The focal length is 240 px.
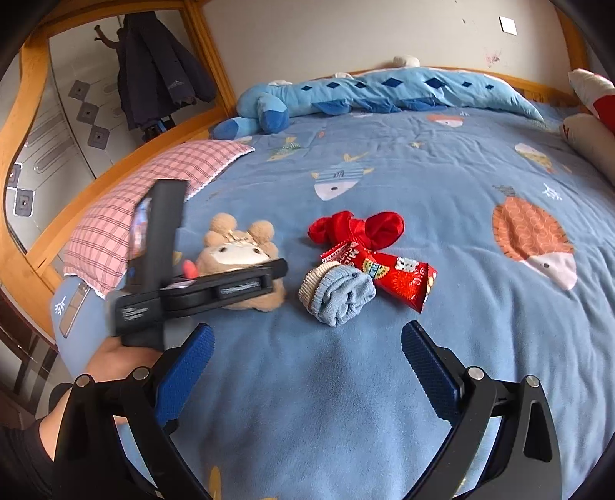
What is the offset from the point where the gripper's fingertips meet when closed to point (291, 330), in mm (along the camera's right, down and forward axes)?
(-15, 29, 82)

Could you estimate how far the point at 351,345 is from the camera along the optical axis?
0.593 ft

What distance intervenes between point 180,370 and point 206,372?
15.1 centimetres

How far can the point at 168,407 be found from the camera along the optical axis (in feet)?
0.202

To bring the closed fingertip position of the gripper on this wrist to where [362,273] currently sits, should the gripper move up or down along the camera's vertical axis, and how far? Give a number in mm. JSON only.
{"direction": "up", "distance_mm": 25}

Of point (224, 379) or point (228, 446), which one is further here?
point (224, 379)

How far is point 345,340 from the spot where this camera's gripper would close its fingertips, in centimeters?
7.2

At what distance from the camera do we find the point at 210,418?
16.2 cm

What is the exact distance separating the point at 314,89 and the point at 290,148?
412 mm

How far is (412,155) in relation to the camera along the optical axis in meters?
0.430

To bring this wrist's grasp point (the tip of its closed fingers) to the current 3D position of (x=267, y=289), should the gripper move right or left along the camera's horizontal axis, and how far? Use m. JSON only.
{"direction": "left", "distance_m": 0.031}

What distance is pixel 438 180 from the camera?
1.093 ft

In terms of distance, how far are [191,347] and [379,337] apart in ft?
0.472

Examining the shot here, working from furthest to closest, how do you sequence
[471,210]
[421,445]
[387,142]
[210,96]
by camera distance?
[210,96] > [387,142] > [471,210] > [421,445]

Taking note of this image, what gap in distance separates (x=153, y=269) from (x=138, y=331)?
43 mm

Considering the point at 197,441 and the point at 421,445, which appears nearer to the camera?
the point at 421,445

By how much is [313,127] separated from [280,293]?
78.3cm

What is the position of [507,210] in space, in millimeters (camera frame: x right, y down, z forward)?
(280, -67, 235)

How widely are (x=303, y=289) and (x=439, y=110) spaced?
2.919 ft

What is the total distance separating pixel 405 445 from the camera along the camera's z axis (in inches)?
4.49

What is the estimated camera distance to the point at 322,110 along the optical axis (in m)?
0.851

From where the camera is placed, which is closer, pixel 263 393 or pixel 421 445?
pixel 421 445

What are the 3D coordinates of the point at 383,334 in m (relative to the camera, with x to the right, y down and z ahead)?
(0.063, 0.061, 0.179)

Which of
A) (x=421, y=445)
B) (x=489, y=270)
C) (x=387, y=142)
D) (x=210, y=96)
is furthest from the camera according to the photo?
(x=210, y=96)

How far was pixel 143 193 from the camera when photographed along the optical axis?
1.518 feet

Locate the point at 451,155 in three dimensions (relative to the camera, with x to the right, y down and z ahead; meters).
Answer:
(0.306, -0.218, 0.396)

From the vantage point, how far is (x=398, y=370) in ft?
0.506
